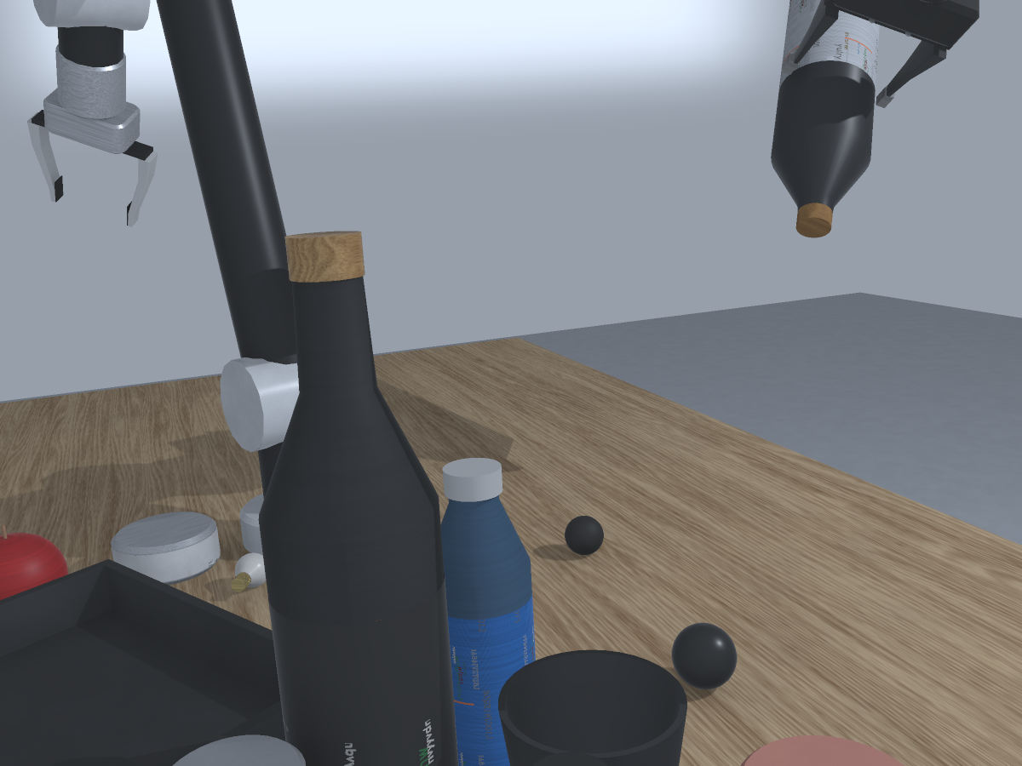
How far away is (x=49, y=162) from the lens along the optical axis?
104.5 centimetres

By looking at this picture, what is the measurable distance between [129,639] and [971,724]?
55.6 cm

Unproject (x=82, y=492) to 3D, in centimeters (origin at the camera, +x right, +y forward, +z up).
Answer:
(-46.1, 99.6, -11.8)

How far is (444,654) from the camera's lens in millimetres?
402

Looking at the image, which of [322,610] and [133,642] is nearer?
[322,610]

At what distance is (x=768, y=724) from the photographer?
0.537 meters

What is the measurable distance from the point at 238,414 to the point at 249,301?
0.098 m

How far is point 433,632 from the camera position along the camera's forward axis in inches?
15.39

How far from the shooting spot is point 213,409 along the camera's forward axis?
4.307 feet

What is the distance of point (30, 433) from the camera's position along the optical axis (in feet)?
4.063

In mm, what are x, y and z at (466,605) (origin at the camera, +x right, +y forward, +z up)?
(-22, 460, -111)

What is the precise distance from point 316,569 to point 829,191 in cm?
62.9

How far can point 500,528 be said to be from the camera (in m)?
0.466

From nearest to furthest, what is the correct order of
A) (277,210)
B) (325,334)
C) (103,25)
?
1. (325,334)
2. (277,210)
3. (103,25)

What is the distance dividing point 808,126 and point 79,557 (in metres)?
0.754

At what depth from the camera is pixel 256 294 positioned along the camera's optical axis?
776 mm

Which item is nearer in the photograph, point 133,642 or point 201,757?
point 201,757

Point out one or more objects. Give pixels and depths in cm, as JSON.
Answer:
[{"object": "bottle", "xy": [483, 605], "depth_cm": 45.9}, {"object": "ball", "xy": [704, 655], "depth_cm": 55.7}]
